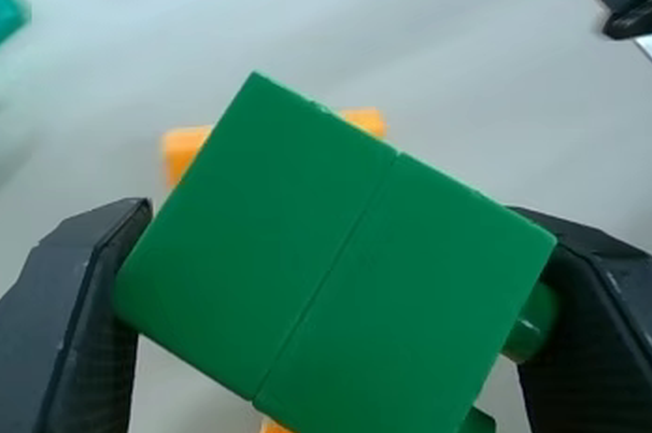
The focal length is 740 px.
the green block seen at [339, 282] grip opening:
0.039 meters
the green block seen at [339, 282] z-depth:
0.081 meters
